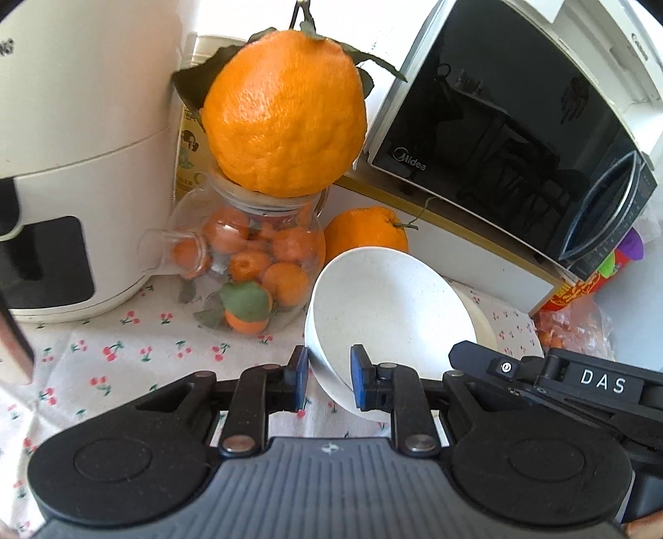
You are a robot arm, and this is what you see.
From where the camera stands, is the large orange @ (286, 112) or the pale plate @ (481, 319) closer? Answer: large orange
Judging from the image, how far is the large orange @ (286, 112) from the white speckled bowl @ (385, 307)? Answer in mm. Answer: 132
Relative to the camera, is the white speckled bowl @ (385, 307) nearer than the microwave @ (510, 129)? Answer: yes
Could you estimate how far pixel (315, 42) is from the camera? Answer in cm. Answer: 12.1
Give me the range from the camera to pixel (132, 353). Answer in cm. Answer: 19.3
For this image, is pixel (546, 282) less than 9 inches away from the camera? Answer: no
